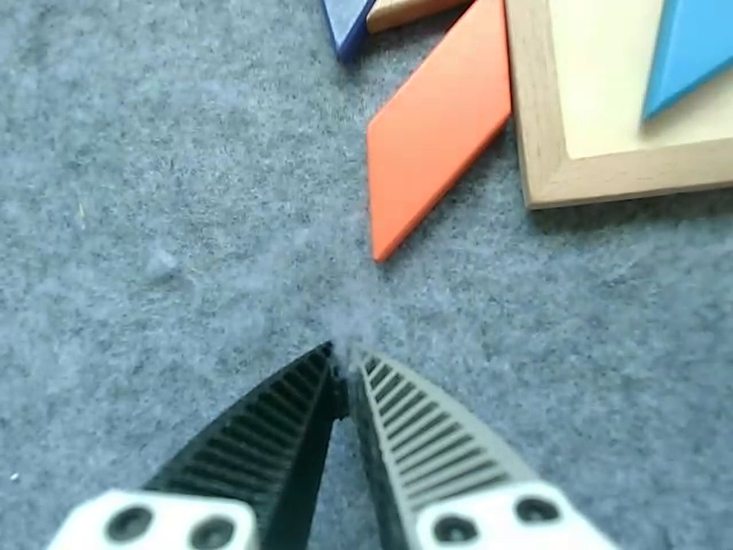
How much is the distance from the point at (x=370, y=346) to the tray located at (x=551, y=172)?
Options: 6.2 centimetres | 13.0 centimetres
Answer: 6.2 centimetres
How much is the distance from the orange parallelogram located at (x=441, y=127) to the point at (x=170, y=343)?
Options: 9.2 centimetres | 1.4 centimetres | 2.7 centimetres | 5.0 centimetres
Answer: 9.2 centimetres
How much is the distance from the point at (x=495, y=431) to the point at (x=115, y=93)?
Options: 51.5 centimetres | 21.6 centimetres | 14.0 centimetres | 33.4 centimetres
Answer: 14.0 centimetres
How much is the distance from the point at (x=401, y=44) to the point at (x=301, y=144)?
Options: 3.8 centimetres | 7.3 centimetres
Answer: 3.8 centimetres
